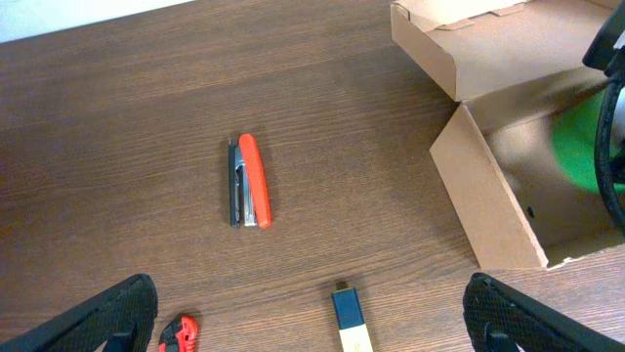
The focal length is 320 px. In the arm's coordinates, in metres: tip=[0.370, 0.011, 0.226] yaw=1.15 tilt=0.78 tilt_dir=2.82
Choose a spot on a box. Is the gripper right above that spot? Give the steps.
Box: at (353, 317)
Where the gripper would land: (334, 283)
Gap right in the picture ≈ 0.018 m
Gap up in the picture ≈ -0.029 m
Picture right, in the arm's axes = (cos(yaw), sin(yaw)) = (cos(1.15), sin(1.15)) = (0.408, 0.913)
Picture up, in the arm's axes = (-sin(yaw), cos(yaw)) = (-0.913, 0.408)
Move = gap right × picture right + gap up × picture up = 0.018 × (0.408, 0.913) + (-0.029) × (-0.913, 0.408) = (0.034, 0.005) m
New position = tip + move = (0.370, 0.011) + (0.034, 0.005) = (0.404, 0.016) m
Distance to move = √(0.034² + 0.005²) = 0.034 m
Lined up (within 0.02 m)? 0.034 ≥ 0.02, so no
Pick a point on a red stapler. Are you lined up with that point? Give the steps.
Red stapler: at (250, 181)
Where the gripper would land: (334, 283)
Gap right in the picture ≈ -0.088 m
Gap up in the picture ≈ 0.103 m
Picture right, in the arm's axes = (cos(yaw), sin(yaw)) = (cos(1.15), sin(1.15)) = (0.408, 0.913)
Picture up, in the arm's axes = (-sin(yaw), cos(yaw)) = (-0.913, 0.408)
Move = gap right × picture right + gap up × picture up = -0.088 × (0.408, 0.913) + 0.103 × (-0.913, 0.408) = (-0.130, -0.038) m
New position = tip + move = (0.370, 0.011) + (-0.130, -0.038) = (0.240, -0.027) m
Distance to move = √((-0.130)² + (-0.038)²) = 0.135 m
Lined up (within 0.02 m)? 0.135 ≥ 0.02, so no
